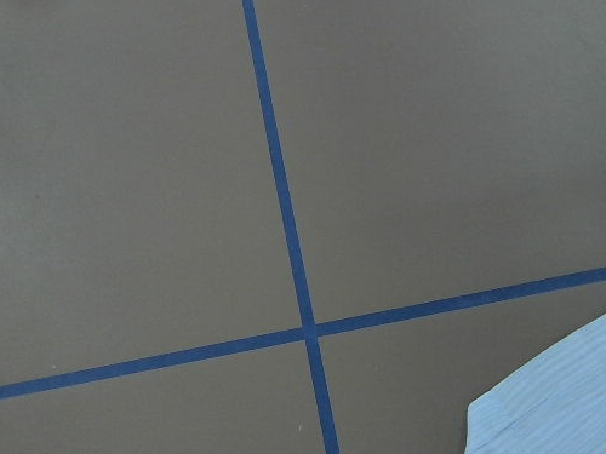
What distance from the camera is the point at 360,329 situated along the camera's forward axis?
430 mm

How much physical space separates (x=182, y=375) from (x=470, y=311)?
0.225m

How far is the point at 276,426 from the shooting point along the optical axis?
412 millimetres

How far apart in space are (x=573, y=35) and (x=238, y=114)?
301mm

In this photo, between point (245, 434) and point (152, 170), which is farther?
point (152, 170)

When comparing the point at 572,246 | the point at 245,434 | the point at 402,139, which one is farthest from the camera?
the point at 402,139

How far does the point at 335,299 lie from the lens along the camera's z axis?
1.440 feet

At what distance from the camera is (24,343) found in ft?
1.459

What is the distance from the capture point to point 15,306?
455 mm

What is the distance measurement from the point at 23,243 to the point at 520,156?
0.419 m

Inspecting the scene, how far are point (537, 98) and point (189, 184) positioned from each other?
303 millimetres

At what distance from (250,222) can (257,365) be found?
0.116 m

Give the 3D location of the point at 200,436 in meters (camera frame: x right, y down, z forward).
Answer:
(-0.076, 0.155, 0.413)

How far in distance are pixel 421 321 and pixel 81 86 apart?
36.5 cm

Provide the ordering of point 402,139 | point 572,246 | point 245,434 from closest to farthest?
point 245,434 < point 572,246 < point 402,139

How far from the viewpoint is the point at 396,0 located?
522 millimetres

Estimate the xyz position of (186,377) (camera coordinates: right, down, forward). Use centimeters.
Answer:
(-8.9, 11.5, 42.8)

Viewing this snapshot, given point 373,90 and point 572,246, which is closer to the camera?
point 572,246

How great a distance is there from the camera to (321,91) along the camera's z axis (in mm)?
498

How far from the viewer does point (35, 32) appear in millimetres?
539

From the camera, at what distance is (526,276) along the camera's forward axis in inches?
17.11

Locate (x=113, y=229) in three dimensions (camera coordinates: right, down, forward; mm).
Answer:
(-159, 2, 470)
